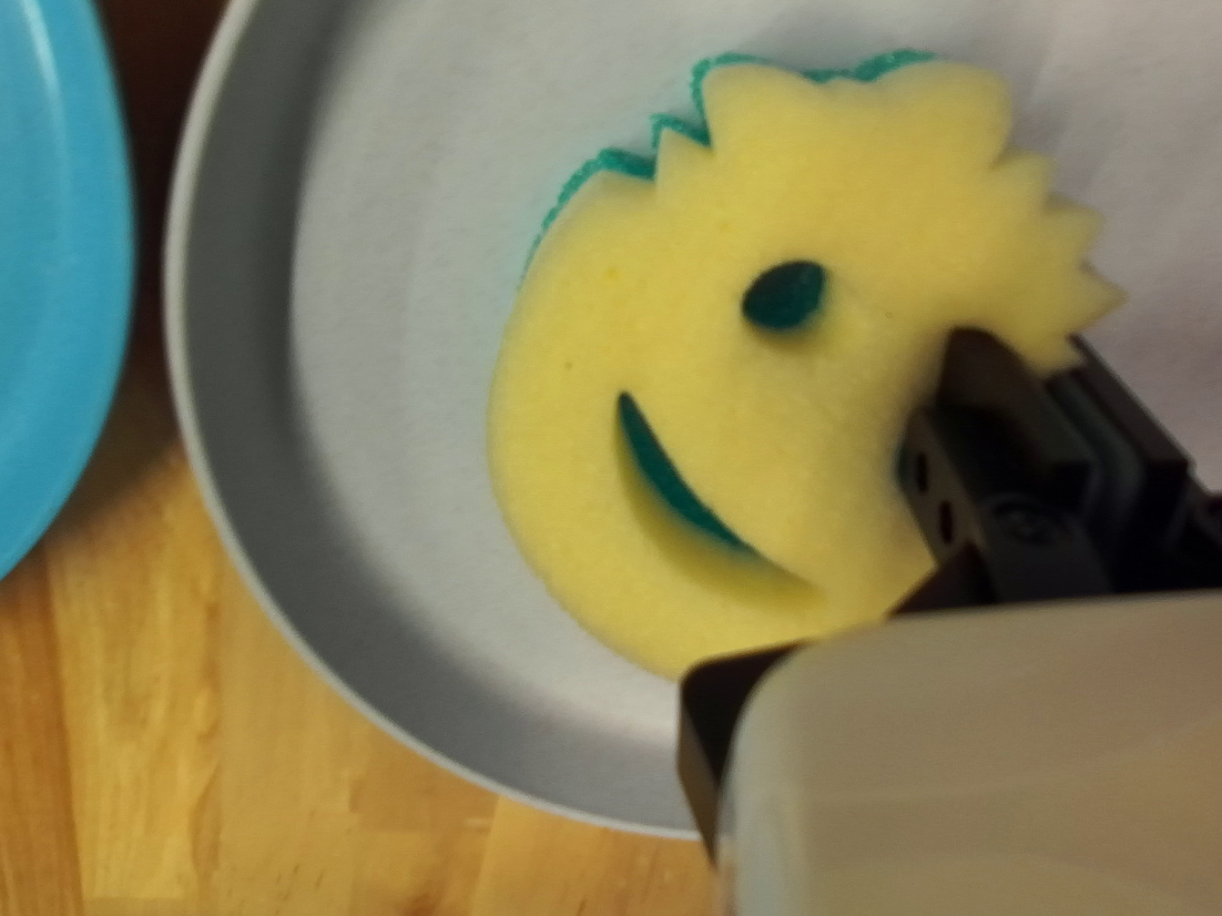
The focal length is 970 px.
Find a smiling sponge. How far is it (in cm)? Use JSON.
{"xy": [765, 261], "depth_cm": 13.8}
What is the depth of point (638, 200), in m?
0.135
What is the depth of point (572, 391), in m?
0.145
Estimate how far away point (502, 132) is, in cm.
16.3
